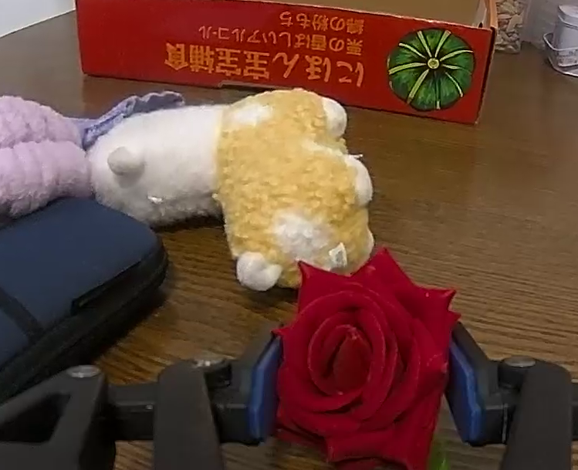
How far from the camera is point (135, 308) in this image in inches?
7.95

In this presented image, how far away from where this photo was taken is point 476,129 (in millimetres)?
373

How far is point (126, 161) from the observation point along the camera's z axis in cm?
23.3

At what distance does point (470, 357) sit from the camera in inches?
4.29

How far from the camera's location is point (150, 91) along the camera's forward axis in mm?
418

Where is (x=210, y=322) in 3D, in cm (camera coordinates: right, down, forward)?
(-3.0, 3.2, 21.1)

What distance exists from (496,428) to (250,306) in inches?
5.33

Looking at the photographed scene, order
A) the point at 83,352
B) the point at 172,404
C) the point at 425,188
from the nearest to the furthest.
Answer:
the point at 172,404 < the point at 83,352 < the point at 425,188

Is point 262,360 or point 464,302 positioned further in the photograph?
point 464,302

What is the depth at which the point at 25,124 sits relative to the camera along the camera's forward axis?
221 mm

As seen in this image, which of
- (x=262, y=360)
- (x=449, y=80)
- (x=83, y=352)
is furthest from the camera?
(x=449, y=80)

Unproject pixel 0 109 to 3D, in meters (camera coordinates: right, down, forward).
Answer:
(-0.124, -0.051, 0.219)

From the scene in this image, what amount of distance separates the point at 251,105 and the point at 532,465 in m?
0.205

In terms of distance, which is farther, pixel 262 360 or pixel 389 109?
pixel 389 109

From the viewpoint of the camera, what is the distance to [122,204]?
23.9 cm

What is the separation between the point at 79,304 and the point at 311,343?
3.66 inches

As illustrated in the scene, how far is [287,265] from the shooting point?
0.199 m

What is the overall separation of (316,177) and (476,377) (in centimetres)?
11.4

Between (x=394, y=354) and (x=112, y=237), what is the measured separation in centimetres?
12.6

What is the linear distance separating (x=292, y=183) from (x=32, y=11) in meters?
0.885

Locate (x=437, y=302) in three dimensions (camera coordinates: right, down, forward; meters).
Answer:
(0.033, 0.015, 0.124)

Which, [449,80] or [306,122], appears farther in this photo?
[449,80]

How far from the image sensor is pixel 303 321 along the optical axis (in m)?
0.124
